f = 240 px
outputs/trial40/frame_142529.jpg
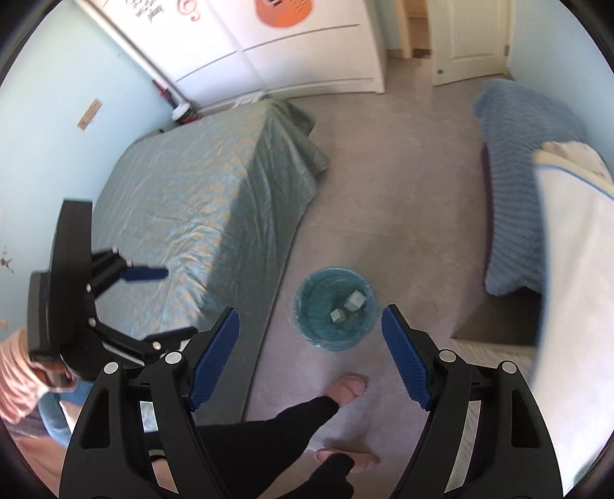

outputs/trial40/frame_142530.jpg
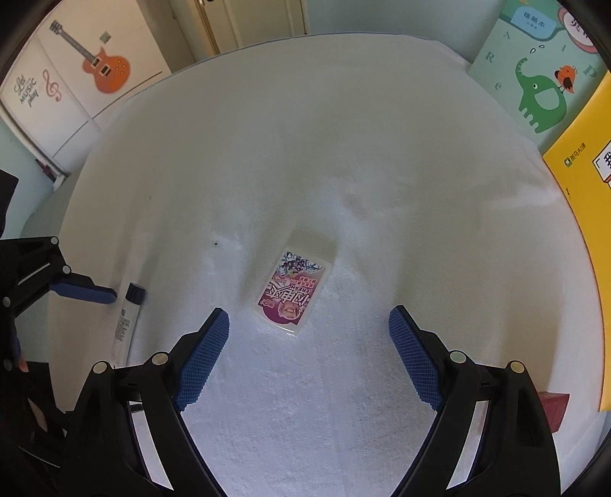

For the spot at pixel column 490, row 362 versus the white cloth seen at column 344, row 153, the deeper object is the white cloth seen at column 344, row 153.
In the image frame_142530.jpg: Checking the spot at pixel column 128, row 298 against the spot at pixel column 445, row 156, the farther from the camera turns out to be the spot at pixel column 445, row 156.
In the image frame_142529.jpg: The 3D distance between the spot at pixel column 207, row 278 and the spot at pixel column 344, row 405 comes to 64.9cm.
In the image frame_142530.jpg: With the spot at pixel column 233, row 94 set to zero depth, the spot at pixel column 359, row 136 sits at -4.9cm.
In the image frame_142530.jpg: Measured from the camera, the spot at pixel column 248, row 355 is 11.5cm away.
